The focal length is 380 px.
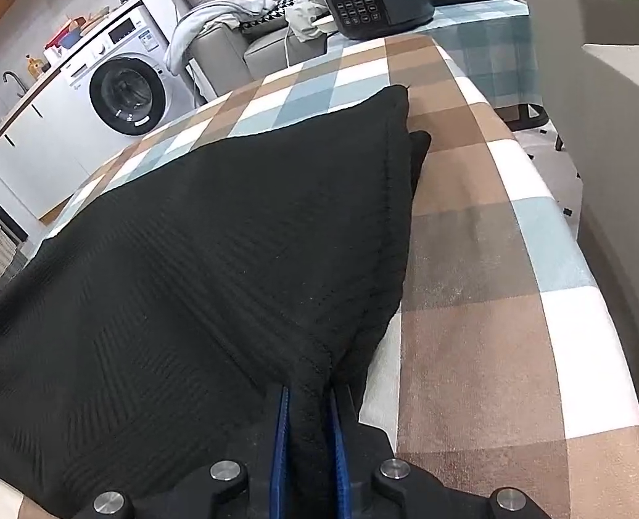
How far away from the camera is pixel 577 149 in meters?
0.61

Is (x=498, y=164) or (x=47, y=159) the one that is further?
(x=47, y=159)

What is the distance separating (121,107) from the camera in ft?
6.09

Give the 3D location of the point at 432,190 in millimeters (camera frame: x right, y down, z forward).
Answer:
(69, -44, 224)

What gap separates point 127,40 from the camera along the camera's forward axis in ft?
5.09

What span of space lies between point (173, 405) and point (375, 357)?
0.10 m

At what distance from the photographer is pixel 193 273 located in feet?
0.71

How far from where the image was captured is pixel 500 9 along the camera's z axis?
2.619ft

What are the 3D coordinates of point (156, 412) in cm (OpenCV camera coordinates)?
(-8.1, 7.4, 16.3)

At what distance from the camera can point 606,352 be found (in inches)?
4.60

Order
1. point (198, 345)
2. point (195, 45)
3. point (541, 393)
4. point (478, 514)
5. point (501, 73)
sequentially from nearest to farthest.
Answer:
point (478, 514), point (541, 393), point (198, 345), point (501, 73), point (195, 45)

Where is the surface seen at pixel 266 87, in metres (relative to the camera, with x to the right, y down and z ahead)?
(-0.078, -0.263, 0.530)

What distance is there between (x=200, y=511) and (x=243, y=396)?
0.09m

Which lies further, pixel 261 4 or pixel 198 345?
pixel 261 4

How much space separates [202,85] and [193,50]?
0.881 ft

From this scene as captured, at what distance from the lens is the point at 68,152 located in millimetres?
2125

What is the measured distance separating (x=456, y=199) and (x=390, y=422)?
13.3cm

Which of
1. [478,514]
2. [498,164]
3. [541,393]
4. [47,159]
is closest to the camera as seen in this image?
[478,514]

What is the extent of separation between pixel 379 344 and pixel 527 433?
7.6 centimetres

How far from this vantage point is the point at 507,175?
8.13 inches

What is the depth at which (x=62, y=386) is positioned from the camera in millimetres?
201

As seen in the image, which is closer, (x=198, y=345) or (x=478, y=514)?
(x=478, y=514)

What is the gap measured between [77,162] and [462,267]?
9.029ft
